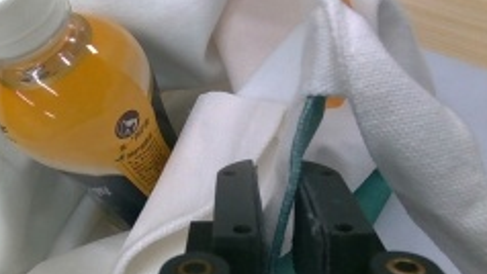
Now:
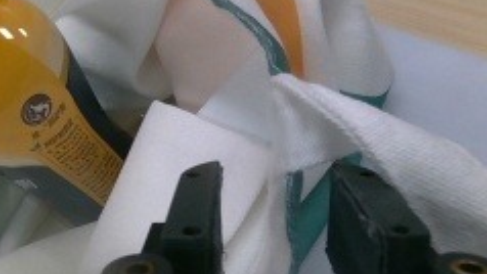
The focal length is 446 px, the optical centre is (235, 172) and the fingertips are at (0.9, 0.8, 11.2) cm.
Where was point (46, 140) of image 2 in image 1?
[129, 151]
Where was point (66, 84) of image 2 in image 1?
[151, 102]
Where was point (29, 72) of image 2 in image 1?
[125, 91]
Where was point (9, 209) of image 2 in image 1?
[66, 213]
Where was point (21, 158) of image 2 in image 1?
[104, 167]
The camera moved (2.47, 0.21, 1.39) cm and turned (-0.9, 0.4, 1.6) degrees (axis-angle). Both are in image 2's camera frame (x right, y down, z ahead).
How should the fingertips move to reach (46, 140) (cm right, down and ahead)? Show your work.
Match in image 1: (129, 151)
Lens distortion: small
Without the rotation = (129, 151) rotated by (0.9, -0.4, -1.6) degrees = (125, 147)
Disparity in x = 125 - 46 = 79 px
Pixels from centre = 125 - 235 = -110 px
Depth = (focal length * move right - pixels from centre * move ahead) / disparity = (446 * 2.47 - (-110) * 1.39) / 79 = (1101.62 - (-152.9)) / 79 = 1254.52 / 79 = 15.9 cm
Right of the camera = (x - centre x) * depth / focal length = (46 - 235) * 15.9 / 446 = -6.7 cm
Down from the camera = (y - centre y) * depth / focal length = (140 - 172) * 15.9 / 446 = -1.1 cm
Offset = (right, down, depth) - fingertips = (-6.7, -1.1, 15.9) - (0.9, 0.8, 11.2) = (-7.6, -1.9, 4.7) cm
Between the fingers? no
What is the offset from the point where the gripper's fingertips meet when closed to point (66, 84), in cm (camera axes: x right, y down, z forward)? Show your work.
Match in image 1: (151, 102)
Lens distortion: small
Without the rotation = (151, 102) rotated by (0.9, -0.4, -1.6) degrees = (146, 97)
Disparity in x = 146 - 66 = 80 px
Pixels from centre = 146 - 235 = -89 px
Depth = (focal length * move right - pixels from centre * move ahead) / disparity = (446 * 2.47 - (-89) * 1.39) / 80 = (1101.62 - (-123.71)) / 80 = 1225.33 / 80 = 15.3 cm
Right of the camera = (x - centre x) * depth / focal length = (66 - 235) * 15.3 / 446 = -5.8 cm
Down from the camera = (y - centre y) * depth / focal length = (84 - 172) * 15.3 / 446 = -3.0 cm
Offset = (right, down, depth) - fingertips = (-5.8, -3.0, 15.3) - (0.9, 0.8, 11.2) = (-6.7, -3.8, 4.1) cm
Between the fingers? no
